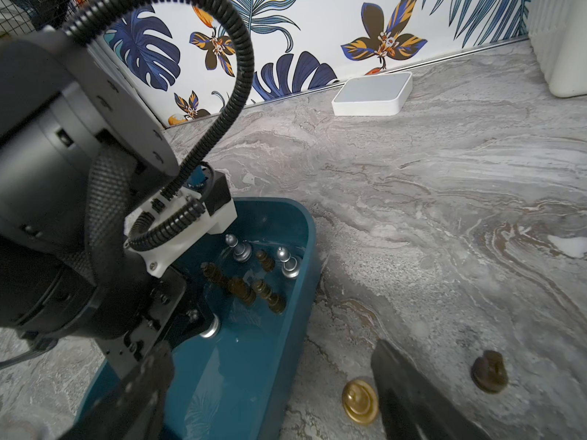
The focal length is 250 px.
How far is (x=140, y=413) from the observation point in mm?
72

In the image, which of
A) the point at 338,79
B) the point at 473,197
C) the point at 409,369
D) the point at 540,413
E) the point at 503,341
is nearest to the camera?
the point at 409,369

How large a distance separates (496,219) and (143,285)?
0.298m

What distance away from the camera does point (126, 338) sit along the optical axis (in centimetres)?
15.7

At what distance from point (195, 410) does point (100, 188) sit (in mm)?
222

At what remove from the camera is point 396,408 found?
8.4cm

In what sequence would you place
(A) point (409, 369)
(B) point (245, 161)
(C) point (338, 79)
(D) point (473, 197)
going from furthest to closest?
(C) point (338, 79) > (B) point (245, 161) > (D) point (473, 197) > (A) point (409, 369)

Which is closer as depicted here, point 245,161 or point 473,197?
point 473,197

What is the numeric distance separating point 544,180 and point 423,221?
0.346 ft

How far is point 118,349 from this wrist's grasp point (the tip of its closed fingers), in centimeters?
12.5

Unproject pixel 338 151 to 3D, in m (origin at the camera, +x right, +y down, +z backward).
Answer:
(0.064, -0.095, -0.370)

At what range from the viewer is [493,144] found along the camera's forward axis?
0.285 m

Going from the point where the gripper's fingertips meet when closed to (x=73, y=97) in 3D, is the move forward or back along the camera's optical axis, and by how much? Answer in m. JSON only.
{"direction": "back", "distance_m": 0.018}

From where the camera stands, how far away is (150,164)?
0.326ft

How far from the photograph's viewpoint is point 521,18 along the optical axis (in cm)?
37.9

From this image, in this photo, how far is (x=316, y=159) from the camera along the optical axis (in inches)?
14.85

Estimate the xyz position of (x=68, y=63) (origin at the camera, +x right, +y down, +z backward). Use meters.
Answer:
(-0.079, -0.051, -0.078)

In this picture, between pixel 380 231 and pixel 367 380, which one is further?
pixel 380 231

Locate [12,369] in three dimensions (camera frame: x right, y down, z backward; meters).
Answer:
(-0.418, 0.208, -0.336)

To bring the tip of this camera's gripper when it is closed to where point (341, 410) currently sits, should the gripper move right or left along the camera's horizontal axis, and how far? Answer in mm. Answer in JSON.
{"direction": "right", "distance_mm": 43}

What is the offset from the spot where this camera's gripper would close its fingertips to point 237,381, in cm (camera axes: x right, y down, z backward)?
(-4.5, 8.9, -12.9)

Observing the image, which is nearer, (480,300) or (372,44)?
(480,300)

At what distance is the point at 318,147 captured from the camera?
0.393 m

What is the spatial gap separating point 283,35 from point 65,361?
627 millimetres

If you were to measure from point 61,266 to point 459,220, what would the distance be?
11.98 inches

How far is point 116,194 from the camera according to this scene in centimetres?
8.6

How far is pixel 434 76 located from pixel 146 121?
16.98 inches
